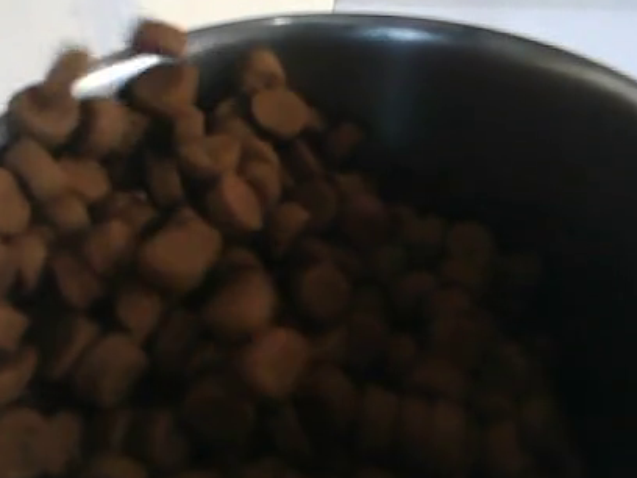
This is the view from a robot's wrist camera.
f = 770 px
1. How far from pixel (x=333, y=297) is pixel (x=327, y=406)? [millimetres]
21 millimetres
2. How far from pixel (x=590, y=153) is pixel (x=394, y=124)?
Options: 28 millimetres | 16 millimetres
28 millimetres
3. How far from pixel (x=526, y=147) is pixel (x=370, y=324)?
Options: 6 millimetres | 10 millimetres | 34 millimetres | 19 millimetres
34 millimetres
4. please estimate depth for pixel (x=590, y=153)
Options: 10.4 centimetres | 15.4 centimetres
10.4 centimetres
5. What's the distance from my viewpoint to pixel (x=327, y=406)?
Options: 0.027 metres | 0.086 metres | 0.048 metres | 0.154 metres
0.086 metres
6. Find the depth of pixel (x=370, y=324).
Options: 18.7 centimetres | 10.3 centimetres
10.3 centimetres
